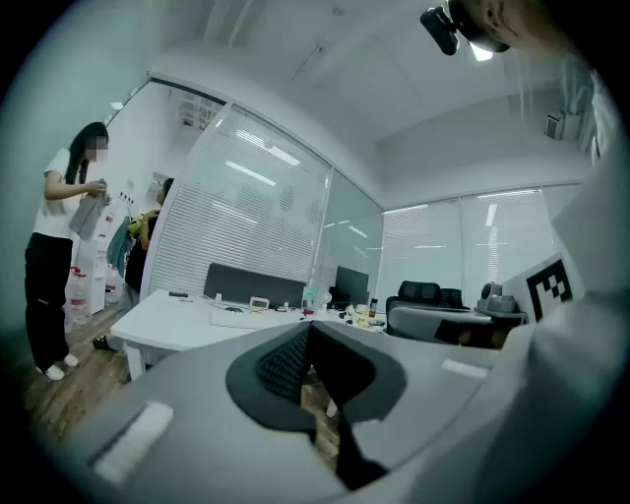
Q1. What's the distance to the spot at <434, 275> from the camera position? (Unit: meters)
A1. I'd estimate 1.684 m.

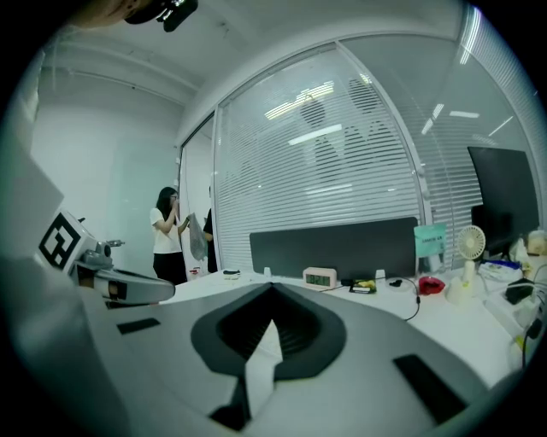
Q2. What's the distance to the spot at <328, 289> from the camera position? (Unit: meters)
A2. I'd estimate 0.458 m.

